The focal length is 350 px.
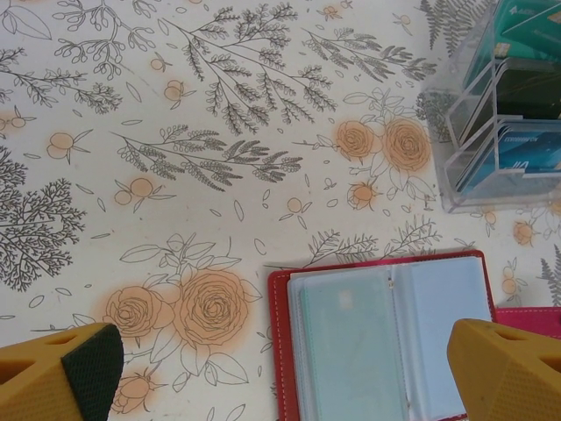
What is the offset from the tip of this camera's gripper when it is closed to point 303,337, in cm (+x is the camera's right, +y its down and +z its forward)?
(1.3, 3.5, 9.6)

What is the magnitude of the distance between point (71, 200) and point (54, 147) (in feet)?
0.099

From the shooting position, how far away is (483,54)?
21.7 cm

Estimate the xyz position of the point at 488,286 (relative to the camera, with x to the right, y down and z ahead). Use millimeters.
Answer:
(148, 53, 238)

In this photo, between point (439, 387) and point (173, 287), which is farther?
point (439, 387)

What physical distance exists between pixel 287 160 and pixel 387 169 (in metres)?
0.072

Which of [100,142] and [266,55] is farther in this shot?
[266,55]

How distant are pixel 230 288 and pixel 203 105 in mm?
111

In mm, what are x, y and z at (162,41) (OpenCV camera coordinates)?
(-70, -104, 210)

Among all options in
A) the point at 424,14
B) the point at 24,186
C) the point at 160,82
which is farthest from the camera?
the point at 424,14

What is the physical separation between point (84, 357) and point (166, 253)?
11.3 cm

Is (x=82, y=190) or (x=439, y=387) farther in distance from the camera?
(x=439, y=387)

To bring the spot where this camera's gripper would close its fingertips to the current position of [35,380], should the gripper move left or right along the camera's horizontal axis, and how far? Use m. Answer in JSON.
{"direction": "left", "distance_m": 0.047}

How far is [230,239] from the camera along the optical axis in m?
0.201

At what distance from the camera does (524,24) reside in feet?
0.688

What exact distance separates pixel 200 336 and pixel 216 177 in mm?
90

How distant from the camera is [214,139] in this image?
209 mm

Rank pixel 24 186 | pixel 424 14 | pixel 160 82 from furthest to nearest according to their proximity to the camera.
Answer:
1. pixel 424 14
2. pixel 160 82
3. pixel 24 186

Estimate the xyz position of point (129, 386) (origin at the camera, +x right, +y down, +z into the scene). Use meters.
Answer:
(-0.075, 0.089, 0.174)

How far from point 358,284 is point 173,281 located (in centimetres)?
10.5

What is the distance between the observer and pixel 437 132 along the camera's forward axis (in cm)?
25.7

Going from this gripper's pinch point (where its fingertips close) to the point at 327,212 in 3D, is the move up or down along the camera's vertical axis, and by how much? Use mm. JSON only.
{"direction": "up", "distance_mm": 34}

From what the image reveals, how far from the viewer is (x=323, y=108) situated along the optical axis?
0.233 meters

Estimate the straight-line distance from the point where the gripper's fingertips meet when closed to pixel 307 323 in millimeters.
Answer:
102

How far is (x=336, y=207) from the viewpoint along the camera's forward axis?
22.3cm

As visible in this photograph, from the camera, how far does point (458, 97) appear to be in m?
0.237

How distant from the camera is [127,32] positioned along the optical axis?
0.205 metres
